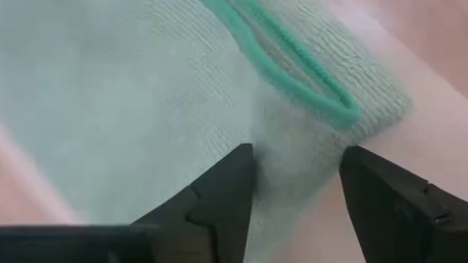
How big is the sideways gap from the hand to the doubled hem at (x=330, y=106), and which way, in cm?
Right 1.4 cm.
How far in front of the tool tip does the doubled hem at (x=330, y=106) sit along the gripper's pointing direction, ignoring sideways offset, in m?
About 0.019 m.
